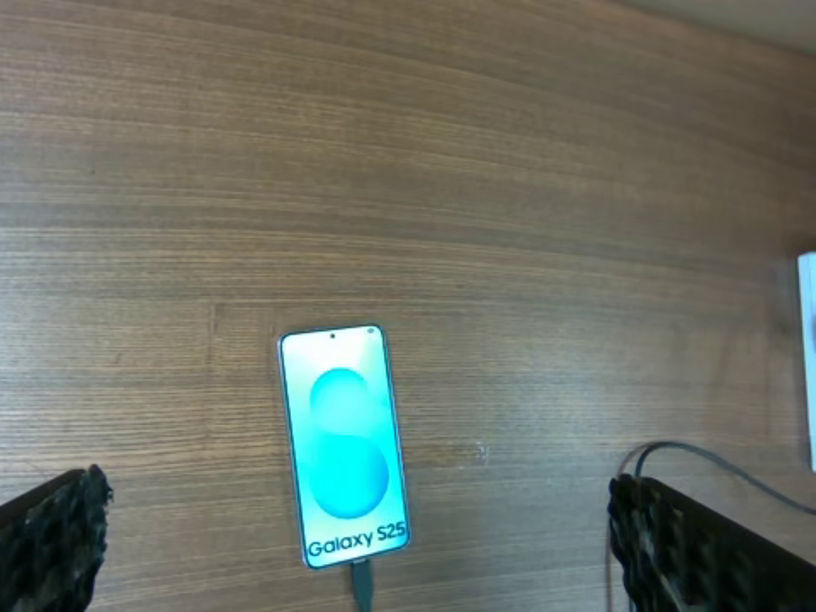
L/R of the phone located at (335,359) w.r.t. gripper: left
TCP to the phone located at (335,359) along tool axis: 0.228 m
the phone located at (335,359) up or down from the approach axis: down
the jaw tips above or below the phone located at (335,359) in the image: below
